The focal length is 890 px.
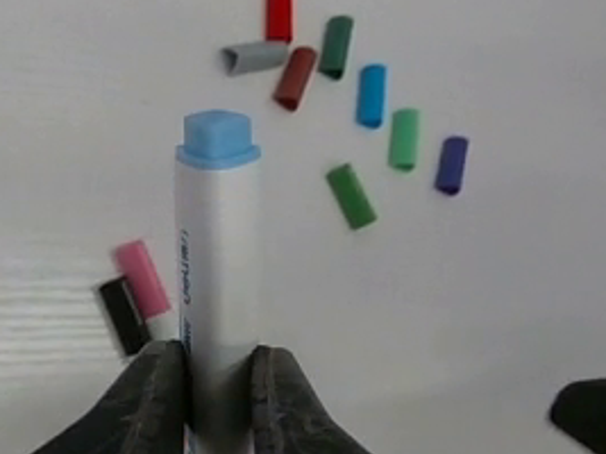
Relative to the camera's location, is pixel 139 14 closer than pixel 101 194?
No

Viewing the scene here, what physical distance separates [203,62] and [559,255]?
0.813 feet

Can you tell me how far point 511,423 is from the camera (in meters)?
0.473

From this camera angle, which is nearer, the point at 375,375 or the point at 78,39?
the point at 78,39

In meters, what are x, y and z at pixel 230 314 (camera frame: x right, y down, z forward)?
(-0.011, 0.014, 0.138)

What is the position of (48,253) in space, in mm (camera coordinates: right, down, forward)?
(-97, 10, 333)

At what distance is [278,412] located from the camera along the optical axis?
0.360ft

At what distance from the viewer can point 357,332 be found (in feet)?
1.377

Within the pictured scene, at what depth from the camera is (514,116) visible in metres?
0.518

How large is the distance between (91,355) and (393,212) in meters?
0.177

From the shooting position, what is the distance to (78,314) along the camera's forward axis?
336mm

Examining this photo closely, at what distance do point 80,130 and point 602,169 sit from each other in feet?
1.137

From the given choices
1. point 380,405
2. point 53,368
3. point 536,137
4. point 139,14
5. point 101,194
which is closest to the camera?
point 53,368

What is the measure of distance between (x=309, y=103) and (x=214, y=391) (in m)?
0.297

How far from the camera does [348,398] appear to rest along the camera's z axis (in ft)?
1.342

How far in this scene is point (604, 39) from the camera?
588 mm

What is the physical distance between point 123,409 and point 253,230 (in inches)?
1.50

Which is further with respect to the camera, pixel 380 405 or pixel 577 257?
pixel 577 257

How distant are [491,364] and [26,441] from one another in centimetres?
25.4

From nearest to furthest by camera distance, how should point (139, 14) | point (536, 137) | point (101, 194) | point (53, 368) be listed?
point (53, 368) → point (101, 194) → point (139, 14) → point (536, 137)

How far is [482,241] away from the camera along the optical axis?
0.484m

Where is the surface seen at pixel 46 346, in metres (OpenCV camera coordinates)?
(-0.096, 0.045, 0.326)

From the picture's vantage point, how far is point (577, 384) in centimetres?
24.5
